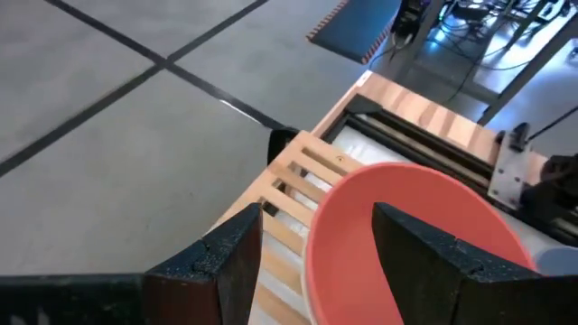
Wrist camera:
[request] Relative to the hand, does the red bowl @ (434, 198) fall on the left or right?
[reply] Right!
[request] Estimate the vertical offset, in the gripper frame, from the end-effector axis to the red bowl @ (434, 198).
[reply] It's 4.2 cm down.
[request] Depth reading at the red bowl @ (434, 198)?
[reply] About 21.8 cm from the camera.
